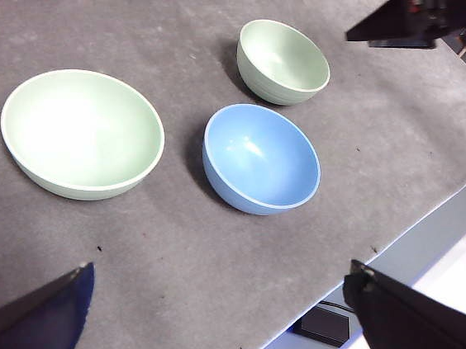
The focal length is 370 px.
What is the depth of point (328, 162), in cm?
52.2
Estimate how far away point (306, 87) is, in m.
0.541
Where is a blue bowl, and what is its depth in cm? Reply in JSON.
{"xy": [260, 161], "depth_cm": 45.8}
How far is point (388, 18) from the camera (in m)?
0.376
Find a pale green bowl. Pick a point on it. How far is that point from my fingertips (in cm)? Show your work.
Where the fingertips would meet: pixel (221, 274), depth ≈ 13.3 cm
Pale green bowl: pixel (84, 135), depth ≈ 39.0 cm
Forward = object depth - fingertip depth = 39.0 - 13.3 = 25.7 cm
Right of the fingertips ≈ -14.2 cm
Down from the fingertips ≈ -9.2 cm
Total distance = √(forward² + right² + down²) = √(25.7² + (-14.2)² + (-9.2)²) = 30.8 cm
